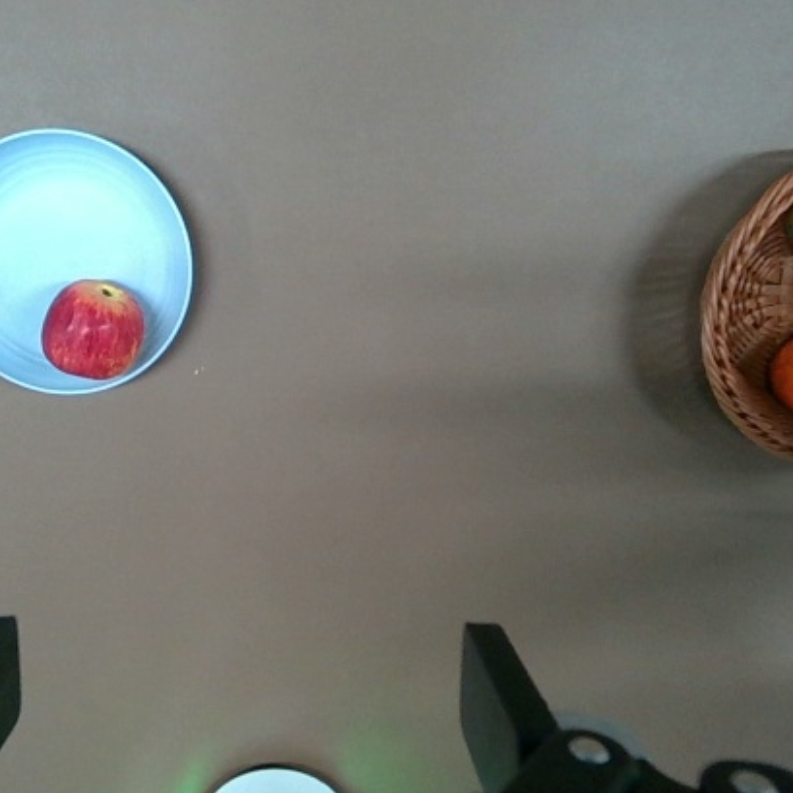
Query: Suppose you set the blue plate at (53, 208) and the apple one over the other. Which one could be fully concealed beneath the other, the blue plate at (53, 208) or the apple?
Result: the apple
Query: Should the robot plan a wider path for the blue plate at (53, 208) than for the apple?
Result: yes
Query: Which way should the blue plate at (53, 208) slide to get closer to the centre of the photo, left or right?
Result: right
